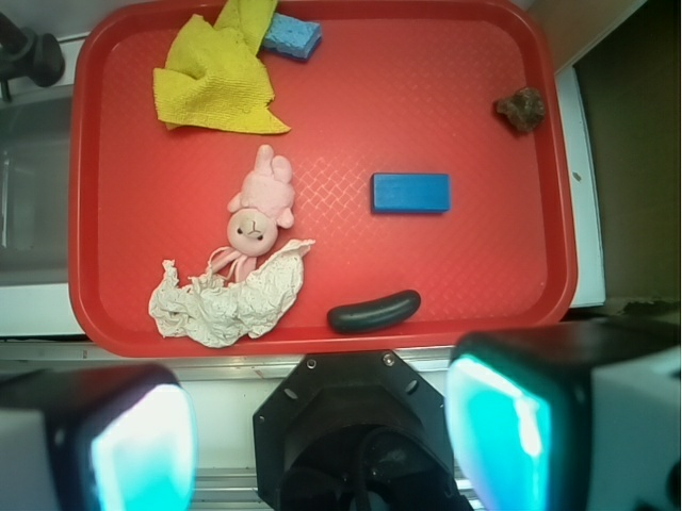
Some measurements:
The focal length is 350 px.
For this image, determine the depth of the sponge at (292, 36). Tell me briefly. Answer: About 28.3 centimeters.
Please tell me the depth of point (60, 202) as seen from the camera. Answer in a sentence. Answer: It's 30.6 centimeters away.
What's the camera's distance to point (318, 208)? Answer in a sentence. Answer: Its depth is about 29.2 centimeters.
Estimate depth: point (428, 339). Tell me briefly. Answer: 27.6 centimeters or so.
